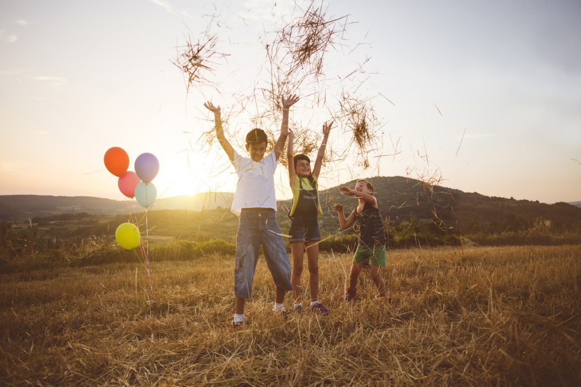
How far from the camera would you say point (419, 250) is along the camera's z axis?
13.2 meters

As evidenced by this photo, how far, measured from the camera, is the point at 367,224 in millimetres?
4484

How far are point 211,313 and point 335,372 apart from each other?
89.1 inches

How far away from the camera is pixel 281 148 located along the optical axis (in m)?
3.93

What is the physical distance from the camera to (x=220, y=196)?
14.1ft

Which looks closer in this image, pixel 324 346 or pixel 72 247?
pixel 324 346

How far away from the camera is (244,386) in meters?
2.38

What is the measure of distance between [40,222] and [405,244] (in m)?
28.4

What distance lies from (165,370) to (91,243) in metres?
12.4

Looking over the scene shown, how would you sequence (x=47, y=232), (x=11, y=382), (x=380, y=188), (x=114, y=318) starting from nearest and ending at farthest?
(x=11, y=382) → (x=114, y=318) → (x=47, y=232) → (x=380, y=188)

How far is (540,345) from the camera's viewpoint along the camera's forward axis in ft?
7.33

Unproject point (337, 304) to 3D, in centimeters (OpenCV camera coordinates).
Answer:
(66, 158, 412)

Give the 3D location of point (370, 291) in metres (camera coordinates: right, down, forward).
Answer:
(1.26, 1.54, 4.57)

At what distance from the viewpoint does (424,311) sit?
361cm

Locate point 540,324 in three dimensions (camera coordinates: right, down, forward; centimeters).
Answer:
(222, 116, 257)

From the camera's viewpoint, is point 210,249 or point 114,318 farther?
point 210,249

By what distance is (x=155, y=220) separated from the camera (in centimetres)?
2478

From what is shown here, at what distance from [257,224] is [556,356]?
2897 mm

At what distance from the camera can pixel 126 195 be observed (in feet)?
20.0

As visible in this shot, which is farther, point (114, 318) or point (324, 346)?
point (114, 318)

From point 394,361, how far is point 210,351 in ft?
5.72

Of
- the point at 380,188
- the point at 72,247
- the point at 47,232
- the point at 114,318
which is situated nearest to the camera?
the point at 114,318

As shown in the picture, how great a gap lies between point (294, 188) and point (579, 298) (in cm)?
365
